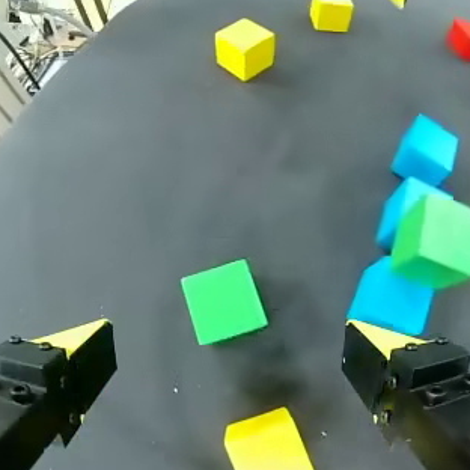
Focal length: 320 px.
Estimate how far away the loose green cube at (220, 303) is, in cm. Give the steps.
True span ≈ 3.0 cm
Opposite edges: (188, 314), (257, 292)
Span in pixels = √((257 − 188)² + (314 − 292)²) = 72 px
Distance = focal length × true span / span in pixels = 320 × 3.0 / 72 = 13.3 cm
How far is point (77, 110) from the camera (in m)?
0.21
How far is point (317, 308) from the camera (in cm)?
15.4
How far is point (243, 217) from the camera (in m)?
0.17
